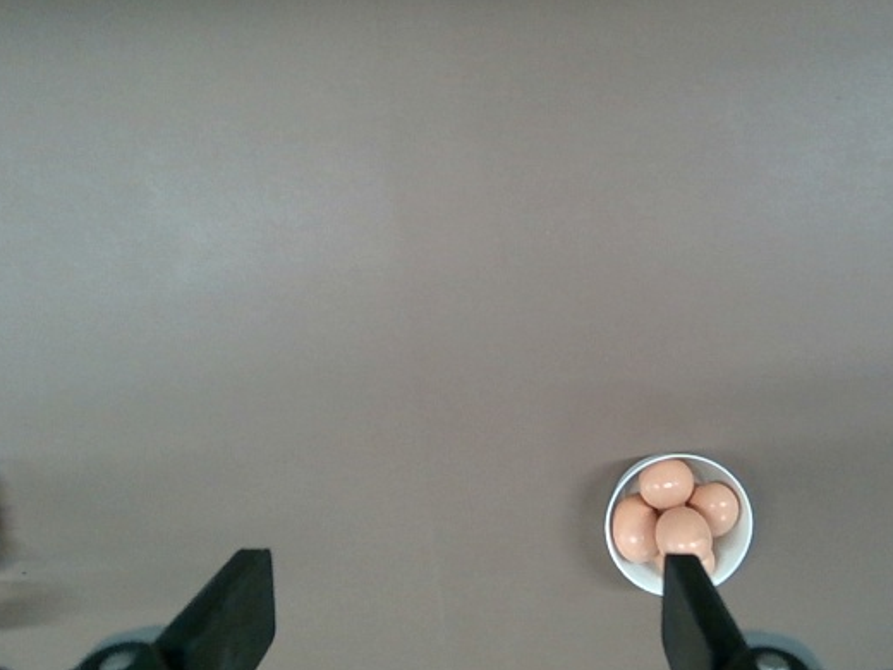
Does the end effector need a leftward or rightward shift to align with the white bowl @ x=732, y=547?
Hmm, right.

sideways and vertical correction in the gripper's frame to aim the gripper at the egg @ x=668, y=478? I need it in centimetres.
The in-plane displacement from the gripper axis to the egg @ x=668, y=478 amounts to 13.3 cm right and 10.2 cm down.

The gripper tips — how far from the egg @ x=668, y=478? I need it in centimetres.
My estimate: 38.7 cm.

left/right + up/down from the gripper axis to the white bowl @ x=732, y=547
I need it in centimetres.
Move the gripper 18.8 cm right and 16.1 cm down.

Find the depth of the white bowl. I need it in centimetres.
Close to 53.5 cm.

